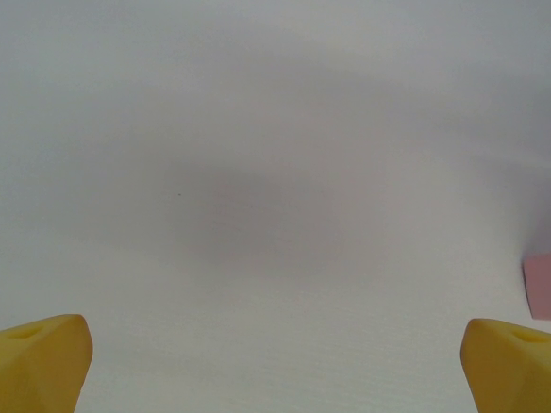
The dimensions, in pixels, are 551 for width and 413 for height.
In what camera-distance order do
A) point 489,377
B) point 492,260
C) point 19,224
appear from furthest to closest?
point 492,260 > point 19,224 > point 489,377

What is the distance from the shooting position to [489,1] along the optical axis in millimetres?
351

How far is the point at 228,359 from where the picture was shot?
0.216 m

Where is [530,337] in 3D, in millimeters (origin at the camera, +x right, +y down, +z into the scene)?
(56, 29, 80)

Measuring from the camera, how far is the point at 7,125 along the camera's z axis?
0.792 ft

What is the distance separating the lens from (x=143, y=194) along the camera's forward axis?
240 mm

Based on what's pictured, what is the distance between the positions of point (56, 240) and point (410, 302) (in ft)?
0.745

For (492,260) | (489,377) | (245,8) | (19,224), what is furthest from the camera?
(245,8)

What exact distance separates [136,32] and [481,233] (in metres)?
0.300

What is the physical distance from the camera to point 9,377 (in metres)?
0.067

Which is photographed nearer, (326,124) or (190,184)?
(190,184)

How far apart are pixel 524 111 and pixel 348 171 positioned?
0.177m

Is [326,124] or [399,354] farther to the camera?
[326,124]

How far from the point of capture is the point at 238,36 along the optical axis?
292 mm

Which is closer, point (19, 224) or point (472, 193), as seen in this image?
point (19, 224)

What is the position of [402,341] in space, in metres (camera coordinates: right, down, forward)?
(0.081, 0.086, 0.235)

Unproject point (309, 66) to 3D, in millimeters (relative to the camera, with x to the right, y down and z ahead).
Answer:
(28, -112, 293)

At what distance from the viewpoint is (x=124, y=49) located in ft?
0.894

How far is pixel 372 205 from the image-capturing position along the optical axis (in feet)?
0.862

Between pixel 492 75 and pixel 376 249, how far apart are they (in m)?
0.202

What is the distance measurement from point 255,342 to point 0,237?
0.164 m

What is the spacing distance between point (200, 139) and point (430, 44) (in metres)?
0.221

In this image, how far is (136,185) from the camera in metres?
0.242
